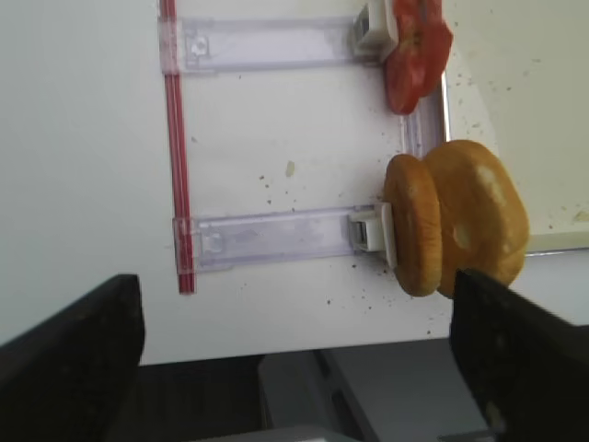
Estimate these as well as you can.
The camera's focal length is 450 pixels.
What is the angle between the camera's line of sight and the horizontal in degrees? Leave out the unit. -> 85
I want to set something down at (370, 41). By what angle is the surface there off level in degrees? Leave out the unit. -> 87
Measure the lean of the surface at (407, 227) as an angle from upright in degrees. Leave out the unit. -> 0
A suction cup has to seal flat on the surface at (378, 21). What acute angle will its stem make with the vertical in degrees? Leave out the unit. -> 24
